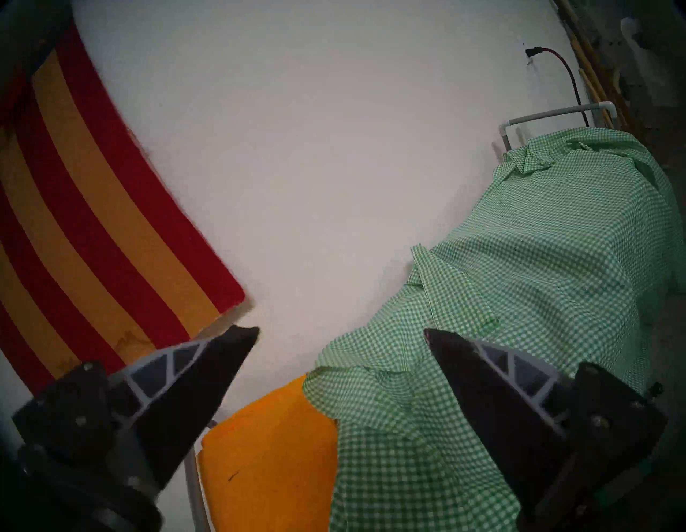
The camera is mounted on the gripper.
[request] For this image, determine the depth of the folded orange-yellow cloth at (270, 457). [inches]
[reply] 8.4
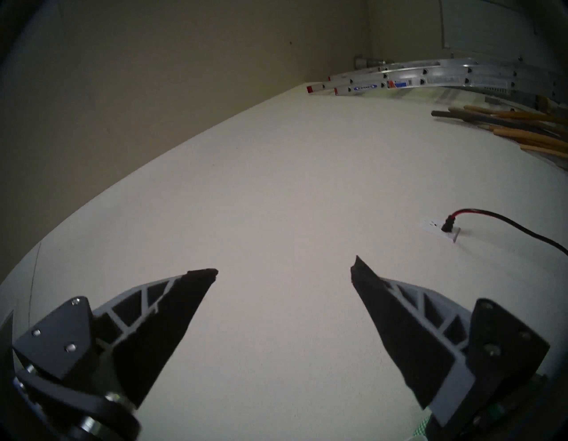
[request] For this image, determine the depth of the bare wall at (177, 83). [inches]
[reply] 63.5
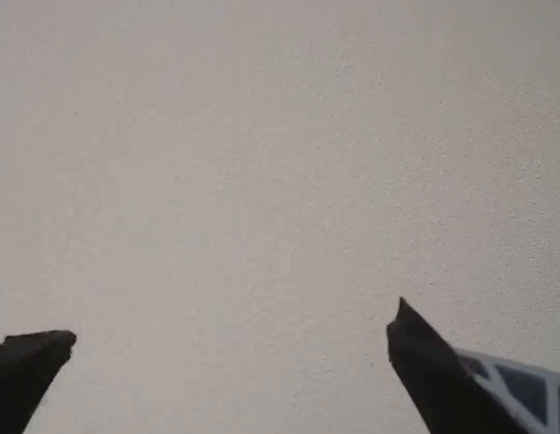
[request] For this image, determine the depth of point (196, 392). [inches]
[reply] 15.8
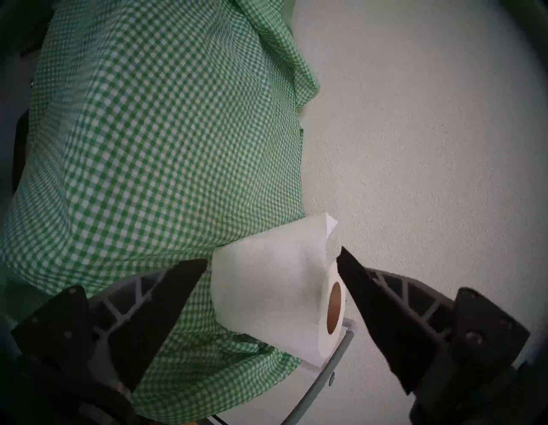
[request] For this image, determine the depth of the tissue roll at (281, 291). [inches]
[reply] 6.4
